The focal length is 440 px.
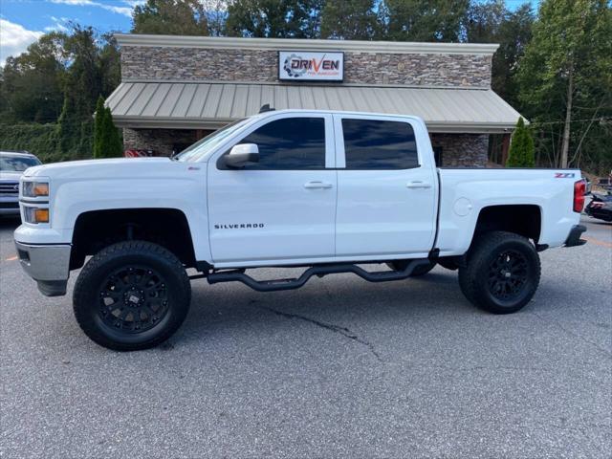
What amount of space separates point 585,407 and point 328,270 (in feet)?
7.53

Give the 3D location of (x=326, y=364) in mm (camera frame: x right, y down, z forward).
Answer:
(166, 1095, 3580)

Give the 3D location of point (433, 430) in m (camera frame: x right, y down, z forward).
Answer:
(0.78, 1.24, 2.71)

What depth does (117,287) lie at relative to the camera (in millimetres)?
3803

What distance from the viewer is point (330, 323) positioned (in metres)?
4.52

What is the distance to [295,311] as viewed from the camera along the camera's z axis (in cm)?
490

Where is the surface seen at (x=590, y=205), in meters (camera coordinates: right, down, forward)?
(8.35, -0.72, 12.98)

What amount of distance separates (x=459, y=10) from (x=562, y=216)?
38.6 metres

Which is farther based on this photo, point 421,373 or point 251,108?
point 251,108

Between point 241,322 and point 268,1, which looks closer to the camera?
point 241,322

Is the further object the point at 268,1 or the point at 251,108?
the point at 268,1

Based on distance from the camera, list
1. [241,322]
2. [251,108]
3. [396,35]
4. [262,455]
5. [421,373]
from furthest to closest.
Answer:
[396,35], [251,108], [241,322], [421,373], [262,455]

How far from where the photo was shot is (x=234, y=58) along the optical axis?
18.1 metres

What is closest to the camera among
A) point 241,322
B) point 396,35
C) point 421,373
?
point 421,373

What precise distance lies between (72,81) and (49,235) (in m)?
44.2

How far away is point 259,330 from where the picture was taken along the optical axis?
4.33m

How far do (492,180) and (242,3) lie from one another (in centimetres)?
3839

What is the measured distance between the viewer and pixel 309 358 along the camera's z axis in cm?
371

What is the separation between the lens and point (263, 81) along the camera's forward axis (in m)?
18.2

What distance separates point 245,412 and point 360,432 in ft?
2.49

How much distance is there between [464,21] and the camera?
1558 inches

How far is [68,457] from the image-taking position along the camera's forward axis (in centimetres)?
244

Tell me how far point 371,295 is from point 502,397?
8.33ft
